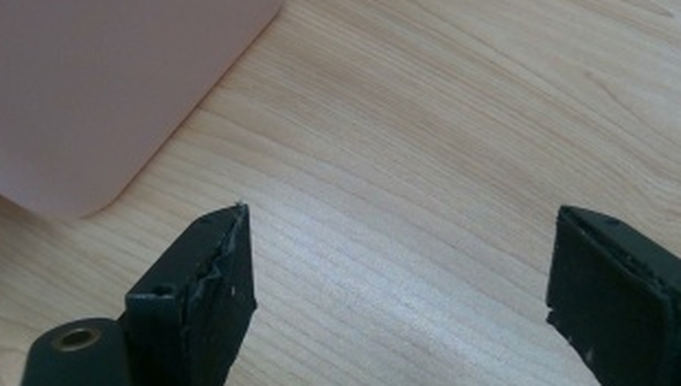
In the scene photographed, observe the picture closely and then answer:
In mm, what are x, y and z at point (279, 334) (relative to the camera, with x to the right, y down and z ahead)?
(-21, 50, 168)

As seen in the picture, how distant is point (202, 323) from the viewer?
7.4cm

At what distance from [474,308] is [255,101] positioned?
123mm

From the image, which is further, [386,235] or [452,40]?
[452,40]

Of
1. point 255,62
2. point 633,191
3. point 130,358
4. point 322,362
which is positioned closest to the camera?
point 130,358

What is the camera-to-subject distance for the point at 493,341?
16.6 centimetres

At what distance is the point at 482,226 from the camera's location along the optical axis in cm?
18.4

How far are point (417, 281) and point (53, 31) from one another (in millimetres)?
137

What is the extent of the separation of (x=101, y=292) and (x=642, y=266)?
17.0cm

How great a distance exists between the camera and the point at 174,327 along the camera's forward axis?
2.63 inches

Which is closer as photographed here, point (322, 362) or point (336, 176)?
point (322, 362)

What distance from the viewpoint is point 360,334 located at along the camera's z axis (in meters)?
0.168

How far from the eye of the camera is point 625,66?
215 mm

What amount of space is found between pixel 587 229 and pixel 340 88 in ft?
0.462

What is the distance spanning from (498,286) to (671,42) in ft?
0.501

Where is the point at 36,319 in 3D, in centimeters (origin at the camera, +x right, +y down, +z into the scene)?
(-10.7, 4.5, 17.0)

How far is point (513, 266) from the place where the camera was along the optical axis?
0.581 feet

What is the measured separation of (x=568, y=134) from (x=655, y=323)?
149 millimetres

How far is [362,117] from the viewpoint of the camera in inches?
8.02

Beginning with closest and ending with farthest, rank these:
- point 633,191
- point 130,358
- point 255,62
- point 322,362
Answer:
point 130,358
point 322,362
point 633,191
point 255,62

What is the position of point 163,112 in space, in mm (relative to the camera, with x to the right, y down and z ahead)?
(-68, -31, 187)

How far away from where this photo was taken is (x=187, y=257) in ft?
0.255
